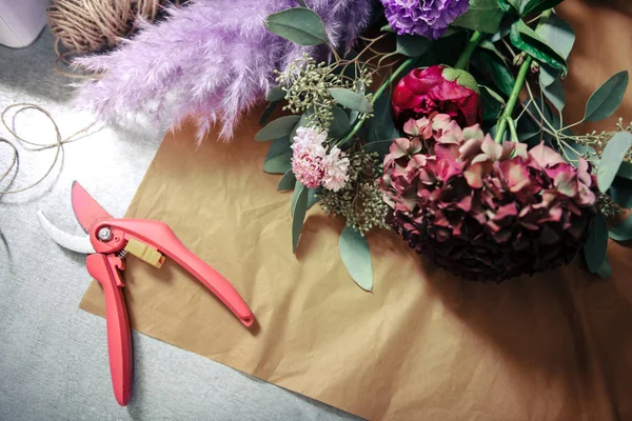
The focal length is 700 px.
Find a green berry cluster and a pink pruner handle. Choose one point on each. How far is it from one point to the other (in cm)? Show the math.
Green berry cluster: pixel (317, 86), depth ≈ 56.2 cm
Pink pruner handle: pixel (115, 323), depth ≈ 61.1 cm
Offset in the image plane ≈ 26.4 cm
Depth offset = 61.1 − 56.2 = 4.9 cm
Distance = √(offset in the image plane² + depth offset²) = √(26.4² + 4.9²) = 26.9 cm
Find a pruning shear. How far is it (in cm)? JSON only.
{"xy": [112, 265], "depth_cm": 62.1}
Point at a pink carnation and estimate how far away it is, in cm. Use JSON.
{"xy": [309, 156], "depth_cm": 56.2}
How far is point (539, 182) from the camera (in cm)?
47.9
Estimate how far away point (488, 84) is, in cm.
61.4
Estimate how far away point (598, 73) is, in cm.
63.3
